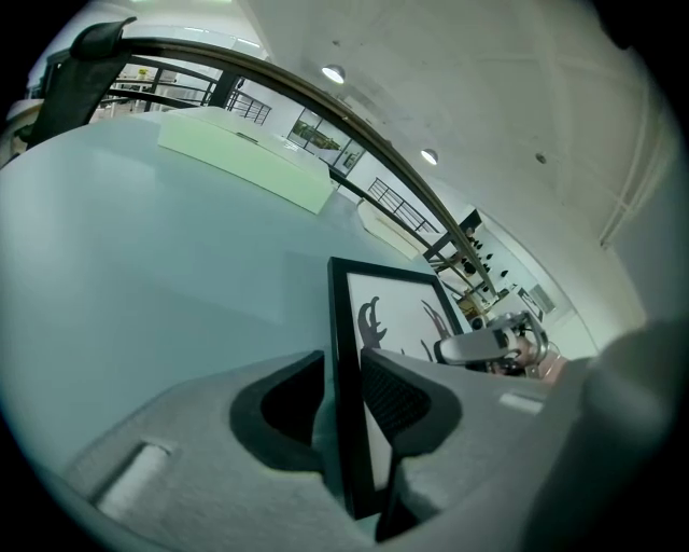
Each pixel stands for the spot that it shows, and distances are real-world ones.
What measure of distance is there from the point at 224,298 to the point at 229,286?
1.1 cm

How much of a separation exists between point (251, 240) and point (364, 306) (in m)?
0.132

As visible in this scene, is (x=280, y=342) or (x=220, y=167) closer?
(x=280, y=342)

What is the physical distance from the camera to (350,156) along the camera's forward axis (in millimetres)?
5231

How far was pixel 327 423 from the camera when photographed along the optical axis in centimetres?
10.0

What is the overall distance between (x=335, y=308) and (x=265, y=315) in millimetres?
60

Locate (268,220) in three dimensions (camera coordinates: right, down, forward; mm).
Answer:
(-95, -67, 190)

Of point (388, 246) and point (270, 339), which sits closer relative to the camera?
point (270, 339)

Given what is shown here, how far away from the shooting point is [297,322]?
0.128 metres

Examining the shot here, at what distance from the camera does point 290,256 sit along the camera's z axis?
174 mm

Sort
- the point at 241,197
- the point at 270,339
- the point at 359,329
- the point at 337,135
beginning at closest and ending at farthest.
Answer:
1. the point at 270,339
2. the point at 359,329
3. the point at 241,197
4. the point at 337,135

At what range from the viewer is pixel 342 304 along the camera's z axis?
15.0cm

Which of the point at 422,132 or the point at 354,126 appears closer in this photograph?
the point at 354,126

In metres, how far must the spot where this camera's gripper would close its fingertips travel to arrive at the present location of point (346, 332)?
0.028

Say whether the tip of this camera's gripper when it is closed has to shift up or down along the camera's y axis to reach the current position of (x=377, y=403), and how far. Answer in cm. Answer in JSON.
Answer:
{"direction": "down", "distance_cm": 3.0}

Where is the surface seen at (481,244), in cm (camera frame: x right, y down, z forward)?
(476.8, -99.0, 456.1)

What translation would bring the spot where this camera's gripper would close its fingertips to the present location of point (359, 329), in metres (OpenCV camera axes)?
(0.006, -0.002, 0.033)

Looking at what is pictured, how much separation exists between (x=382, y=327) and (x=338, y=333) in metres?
0.046

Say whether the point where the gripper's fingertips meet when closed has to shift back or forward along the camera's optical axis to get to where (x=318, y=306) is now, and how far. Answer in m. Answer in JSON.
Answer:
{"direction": "forward", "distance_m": 0.042}

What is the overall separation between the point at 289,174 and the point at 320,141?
6344mm

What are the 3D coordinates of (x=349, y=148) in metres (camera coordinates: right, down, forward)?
(0.212, -4.512, 5.024)

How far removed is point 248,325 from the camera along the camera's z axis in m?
0.101

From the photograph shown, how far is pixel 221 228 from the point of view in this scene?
0.446 feet

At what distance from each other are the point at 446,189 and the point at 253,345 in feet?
19.765

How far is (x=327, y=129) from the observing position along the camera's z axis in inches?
176.80

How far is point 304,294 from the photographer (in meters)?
0.151

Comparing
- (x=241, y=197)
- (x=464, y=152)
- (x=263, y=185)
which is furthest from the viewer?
(x=464, y=152)
